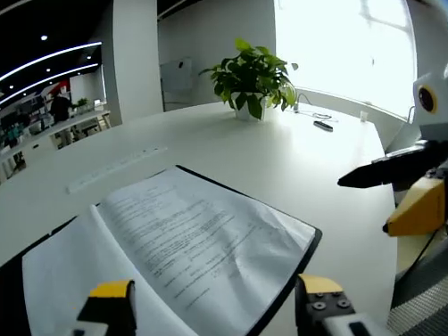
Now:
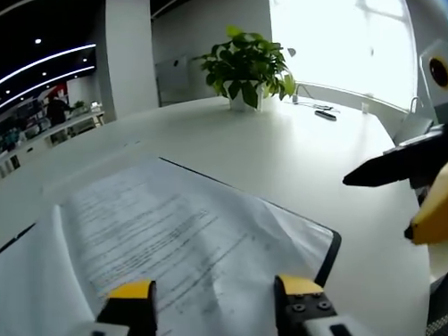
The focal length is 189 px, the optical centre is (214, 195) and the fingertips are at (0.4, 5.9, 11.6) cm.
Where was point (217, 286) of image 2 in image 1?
[238, 261]
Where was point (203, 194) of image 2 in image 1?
[222, 199]
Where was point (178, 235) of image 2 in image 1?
[207, 228]
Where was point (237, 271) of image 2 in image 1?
[250, 250]
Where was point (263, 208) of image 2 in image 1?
[266, 210]
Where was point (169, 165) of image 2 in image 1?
[186, 173]
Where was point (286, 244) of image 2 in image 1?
[283, 232]
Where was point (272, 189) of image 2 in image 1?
[273, 194]
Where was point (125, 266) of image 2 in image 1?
[170, 248]
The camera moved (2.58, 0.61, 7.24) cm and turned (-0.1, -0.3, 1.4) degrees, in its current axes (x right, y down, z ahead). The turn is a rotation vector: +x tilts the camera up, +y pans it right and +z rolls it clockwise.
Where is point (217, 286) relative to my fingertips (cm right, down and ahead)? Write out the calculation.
Same point in image 1: (238, 261)
Lens distortion: too large to triangulate
Estimated depth ~ 11.8 cm
Right of the camera ~ 0.3 cm
Down from the camera ~ 6.3 cm
From the fingertips = (right, down, depth) - fingertips = (0.3, 6.3, 11.8) - (0.4, 5.9, 11.6) = (-0.1, 0.4, 0.2) cm
Between the fingers? yes
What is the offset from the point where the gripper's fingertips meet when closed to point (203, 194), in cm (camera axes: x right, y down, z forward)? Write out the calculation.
Same point in image 1: (222, 199)
Lens distortion: small
With the camera's turn undone = (222, 199) rotated by (0.1, 0.3, -1.4) degrees = (223, 198)
Parallax in x = 223 - 203 = 20 px
Pixels from centre = 223 - 214 = 9 px
Depth = (focal length * move right - pixels from centre * move ahead) / parallax = (189 * 2.58 - 9 * 7.24) / 20 = (487.62 - 65.16) / 20 = 422.46 / 20 = 21.1 cm
Right of the camera = (x - centre x) * depth / focal length = (203 - 214) * 21.1 / 189 = -1.2 cm
Down from the camera = (y - centre y) * depth / focal length = (194 - 195) * 21.1 / 189 = -0.1 cm
From the fingertips = (right, down, depth) - fingertips = (-1.2, -0.1, 21.1) - (0.4, 5.9, 11.6) = (-1.6, -6.0, 9.5) cm
Between the fingers? no
